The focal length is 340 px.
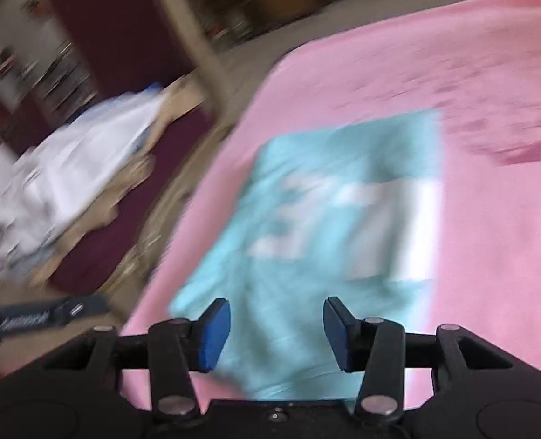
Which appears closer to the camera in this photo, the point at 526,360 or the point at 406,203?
the point at 526,360

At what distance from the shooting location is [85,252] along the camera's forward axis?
1.308ft

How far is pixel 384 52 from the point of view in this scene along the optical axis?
1.410ft

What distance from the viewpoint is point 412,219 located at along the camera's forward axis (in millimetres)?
233

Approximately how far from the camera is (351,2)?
188.3 cm

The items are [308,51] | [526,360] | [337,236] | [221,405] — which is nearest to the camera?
[221,405]

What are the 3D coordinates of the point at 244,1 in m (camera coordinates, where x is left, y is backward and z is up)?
(0.194, -2.106, 1.552)

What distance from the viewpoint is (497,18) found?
0.34 metres

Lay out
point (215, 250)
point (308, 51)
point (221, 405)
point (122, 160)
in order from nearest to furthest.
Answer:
point (221, 405), point (215, 250), point (122, 160), point (308, 51)

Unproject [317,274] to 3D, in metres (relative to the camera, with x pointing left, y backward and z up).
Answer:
(-0.034, -0.249, -0.040)

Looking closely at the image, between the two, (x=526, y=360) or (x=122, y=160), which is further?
(x=122, y=160)

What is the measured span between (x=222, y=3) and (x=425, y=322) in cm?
262.4

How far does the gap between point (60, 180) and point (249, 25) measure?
2.37 m

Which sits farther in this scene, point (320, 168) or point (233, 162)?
point (233, 162)

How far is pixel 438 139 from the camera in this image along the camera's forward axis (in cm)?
27.6

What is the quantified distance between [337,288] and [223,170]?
0.26 meters

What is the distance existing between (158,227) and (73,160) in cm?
13.8

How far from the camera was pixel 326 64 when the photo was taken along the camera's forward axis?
0.49 meters

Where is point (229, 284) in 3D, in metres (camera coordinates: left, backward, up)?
(0.034, -0.286, -0.055)

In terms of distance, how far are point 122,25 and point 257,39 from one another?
2.00 metres

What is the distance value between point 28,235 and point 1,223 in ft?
0.12

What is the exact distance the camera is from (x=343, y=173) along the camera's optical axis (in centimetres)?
30.3

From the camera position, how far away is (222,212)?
37.9cm
